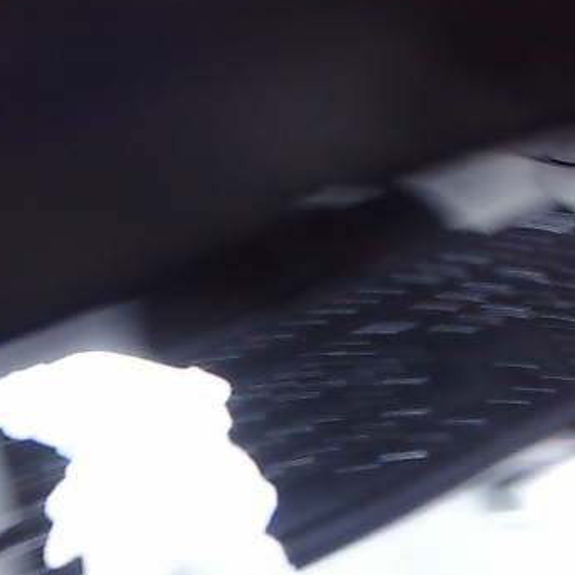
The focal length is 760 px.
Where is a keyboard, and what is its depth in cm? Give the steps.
Pixel: (399, 379)
Edge pixels: (377, 259), (485, 468)
Size in pixels = sqrt((485 - 377)**2 + (468 - 259)**2) = 235 px
Physical size ~ 15.7 cm
Distance from the camera = focal length * physical size / size in pixels = 760 * 15.7 / 235 = 50.8 cm
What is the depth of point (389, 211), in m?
0.572
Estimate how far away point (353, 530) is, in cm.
44.0
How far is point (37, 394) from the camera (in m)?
0.117
